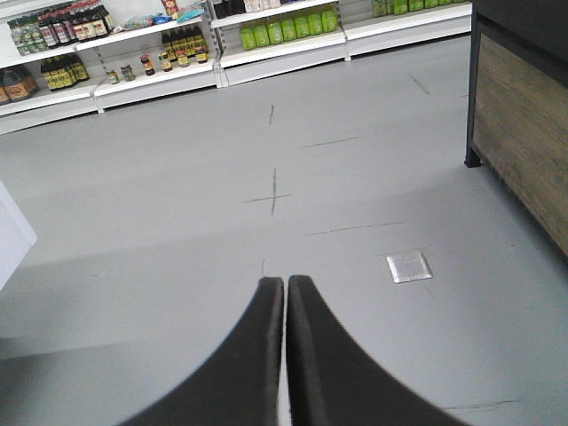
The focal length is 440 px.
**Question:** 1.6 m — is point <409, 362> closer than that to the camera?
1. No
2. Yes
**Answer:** 2

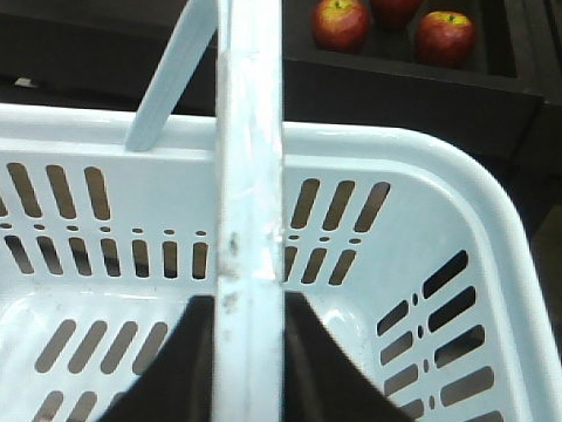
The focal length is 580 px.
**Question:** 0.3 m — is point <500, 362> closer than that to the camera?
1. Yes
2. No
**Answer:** 1

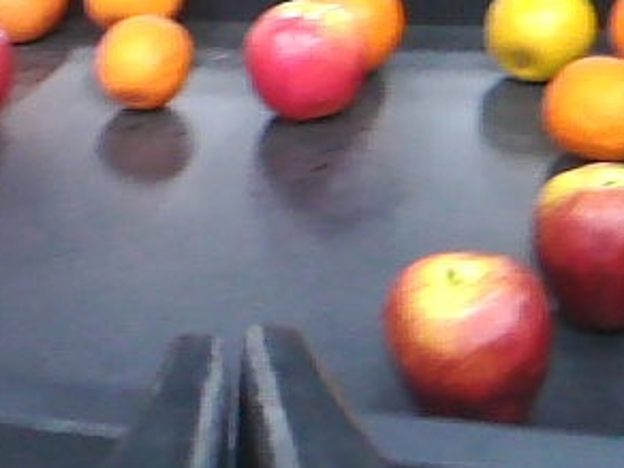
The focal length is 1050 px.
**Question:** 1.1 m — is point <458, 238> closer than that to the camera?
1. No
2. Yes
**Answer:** 2

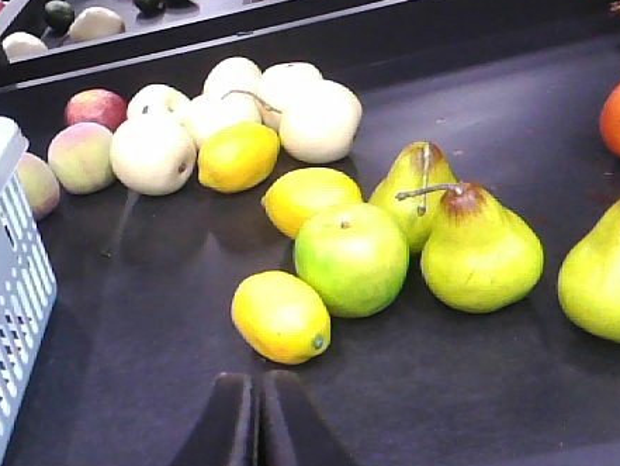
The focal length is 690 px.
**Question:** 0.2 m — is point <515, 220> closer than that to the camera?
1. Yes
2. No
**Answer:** 2

